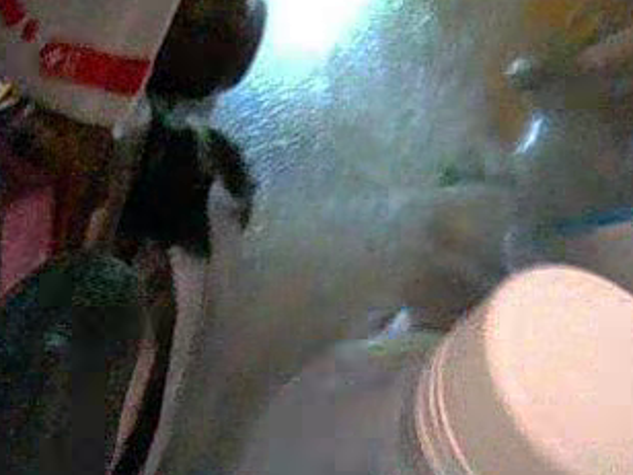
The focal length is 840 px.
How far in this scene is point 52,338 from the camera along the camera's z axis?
0.075 metres

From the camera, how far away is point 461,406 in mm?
81

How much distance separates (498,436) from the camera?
0.255ft

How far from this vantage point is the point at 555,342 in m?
0.083

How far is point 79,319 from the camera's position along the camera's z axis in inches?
3.20
